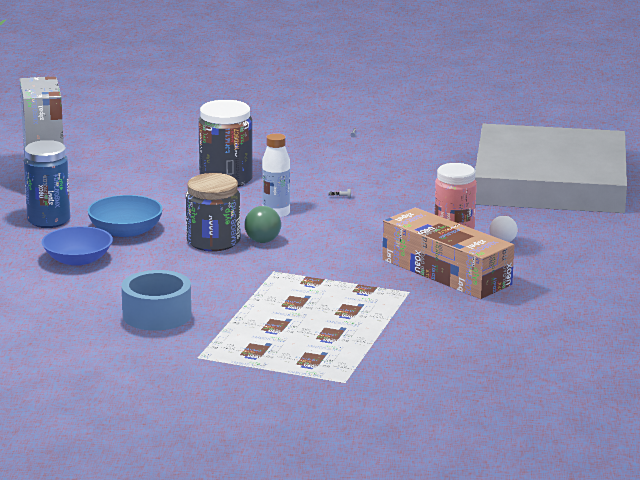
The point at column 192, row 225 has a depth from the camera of 292 cm.
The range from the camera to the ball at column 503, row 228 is 293 cm.
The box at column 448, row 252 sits 280 cm from the camera.
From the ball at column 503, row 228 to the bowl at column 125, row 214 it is 59 cm.
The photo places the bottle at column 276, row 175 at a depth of 302 cm.
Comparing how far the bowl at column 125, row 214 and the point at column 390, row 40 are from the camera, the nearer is the bowl at column 125, row 214.
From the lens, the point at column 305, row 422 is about 244 cm away.
